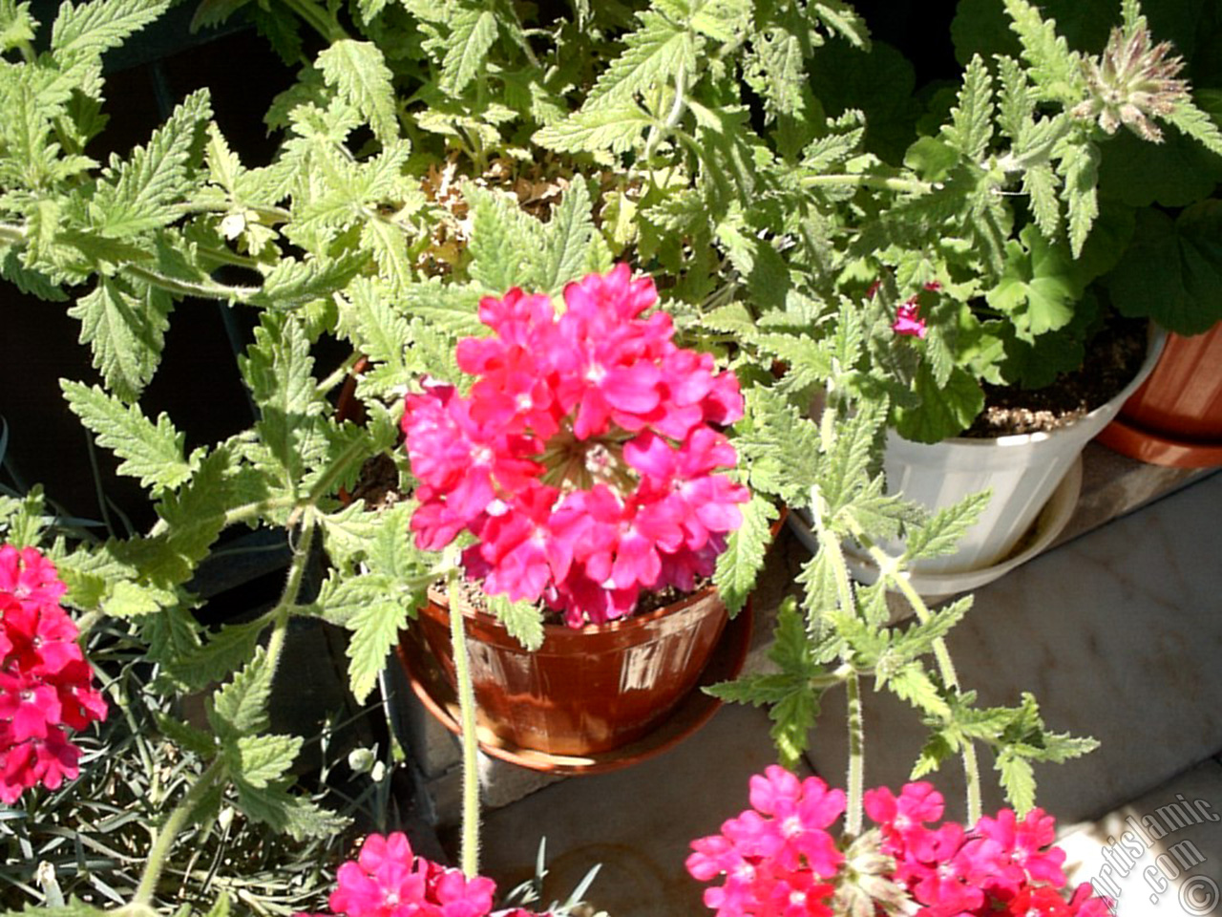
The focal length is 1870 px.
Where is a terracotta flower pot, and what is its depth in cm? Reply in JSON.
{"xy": [577, 672], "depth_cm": 68.2}
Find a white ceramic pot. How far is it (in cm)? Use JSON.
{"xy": [999, 474], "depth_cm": 74.8}
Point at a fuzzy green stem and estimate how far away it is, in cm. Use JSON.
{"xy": [852, 675], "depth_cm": 57.4}
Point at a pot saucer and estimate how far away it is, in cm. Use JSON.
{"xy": [598, 760], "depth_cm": 75.1}
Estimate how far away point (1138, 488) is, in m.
0.900
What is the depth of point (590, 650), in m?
0.664
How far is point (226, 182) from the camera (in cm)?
61.4
